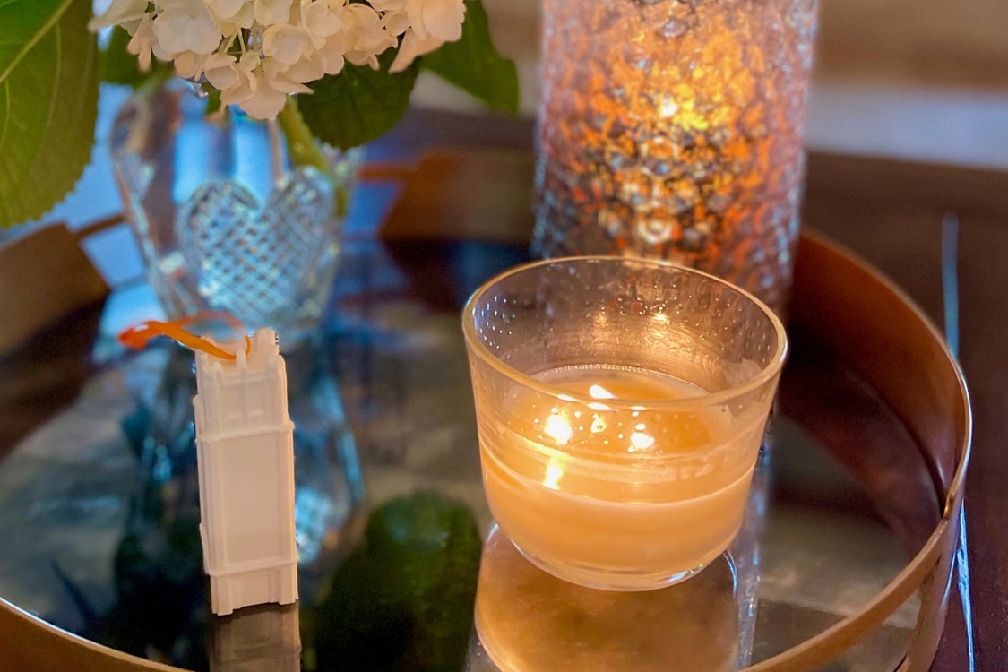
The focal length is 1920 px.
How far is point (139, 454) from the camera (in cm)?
73.2
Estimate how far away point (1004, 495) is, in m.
0.704
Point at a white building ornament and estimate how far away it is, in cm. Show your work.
Pixel: (245, 474)
Opposite edges: (241, 341), (251, 606)
Size in pixels = √((251 - 241)² + (606 - 341)²) = 265 px
Actual size ≈ 8.6 cm
Depth = focal length × actual size / size in pixels = 1920 × 8.6 / 265 = 62.3 cm
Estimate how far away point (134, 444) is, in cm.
73.9
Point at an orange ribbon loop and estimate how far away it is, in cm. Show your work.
Pixel: (184, 333)
Opposite edges: (117, 333), (251, 339)
Size in pixels = √((251 - 117)² + (339 - 333)²) = 134 px
Actual size ≈ 4.4 cm
Depth = focal length × actual size / size in pixels = 1920 × 4.4 / 134 = 63.0 cm
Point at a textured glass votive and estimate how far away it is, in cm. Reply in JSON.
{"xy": [676, 89], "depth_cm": 75.8}
